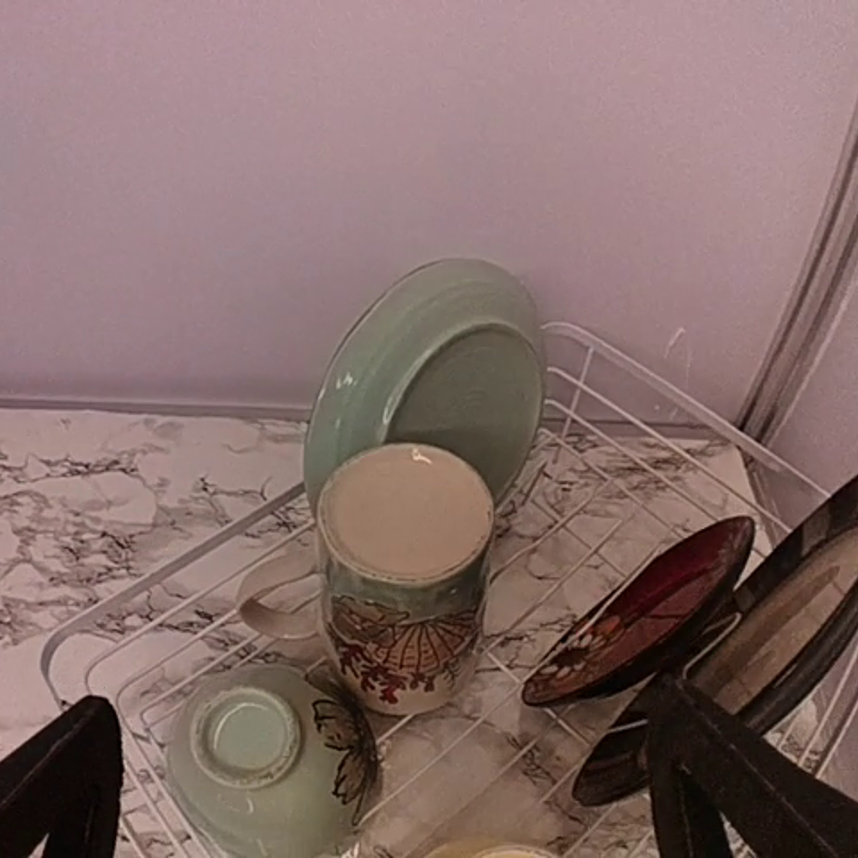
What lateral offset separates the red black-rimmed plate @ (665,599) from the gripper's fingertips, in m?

0.147 m to the right.

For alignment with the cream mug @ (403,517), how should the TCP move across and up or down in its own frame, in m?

It's 0.011 m to the right and 0.057 m down in the gripper's frame.

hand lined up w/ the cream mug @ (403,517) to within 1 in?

no

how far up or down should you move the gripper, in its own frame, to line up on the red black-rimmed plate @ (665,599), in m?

It's 0.114 m down in the gripper's frame.

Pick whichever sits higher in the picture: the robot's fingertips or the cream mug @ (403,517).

The cream mug @ (403,517) is higher in the picture.

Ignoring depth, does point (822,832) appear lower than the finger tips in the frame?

Yes.

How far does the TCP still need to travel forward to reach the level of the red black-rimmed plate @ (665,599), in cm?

15.1 cm from the fingertips.

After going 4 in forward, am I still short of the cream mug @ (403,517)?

yes

